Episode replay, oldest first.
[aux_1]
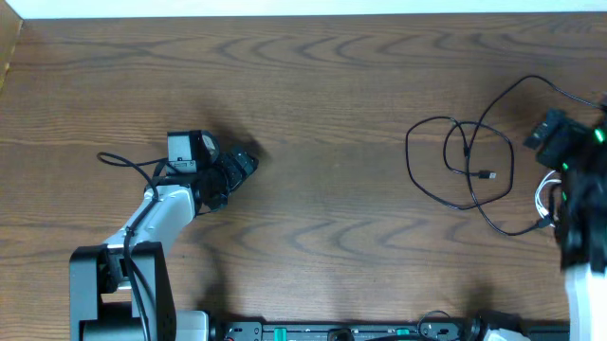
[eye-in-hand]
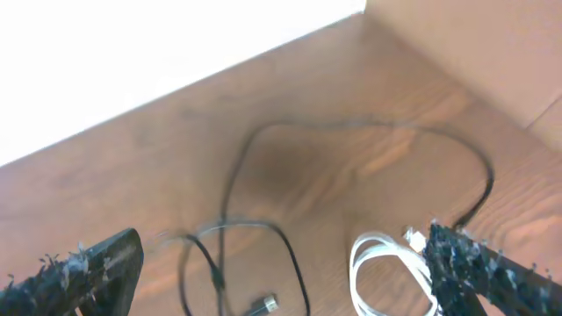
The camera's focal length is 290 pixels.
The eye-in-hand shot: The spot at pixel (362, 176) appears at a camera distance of 42 centimeters.
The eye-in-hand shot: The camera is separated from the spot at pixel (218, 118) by 51 centimeters.
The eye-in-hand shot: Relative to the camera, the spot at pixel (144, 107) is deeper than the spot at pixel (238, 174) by 10 centimeters.
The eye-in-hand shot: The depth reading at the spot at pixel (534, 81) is 41 centimeters.
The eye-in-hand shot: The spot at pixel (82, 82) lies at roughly 46 centimeters from the camera.
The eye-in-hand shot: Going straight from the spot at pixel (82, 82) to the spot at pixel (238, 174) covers 29 centimeters.
